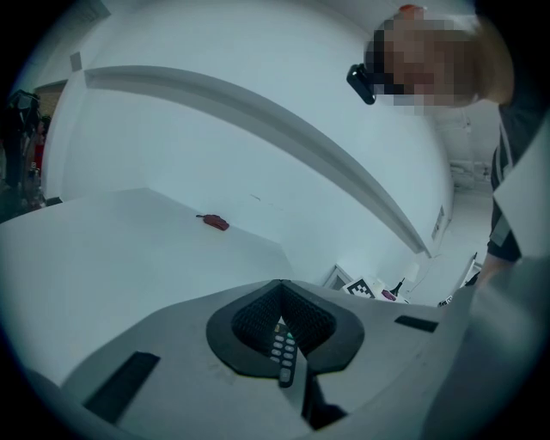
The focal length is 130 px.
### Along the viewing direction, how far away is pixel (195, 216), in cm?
63.6 centimeters.

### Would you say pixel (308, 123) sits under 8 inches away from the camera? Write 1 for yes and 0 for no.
0

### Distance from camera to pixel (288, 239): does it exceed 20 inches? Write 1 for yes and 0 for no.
1

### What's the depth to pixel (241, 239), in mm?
684 millimeters.

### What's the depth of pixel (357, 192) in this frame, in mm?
772 millimeters.

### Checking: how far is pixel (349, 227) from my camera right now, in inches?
33.6 inches.

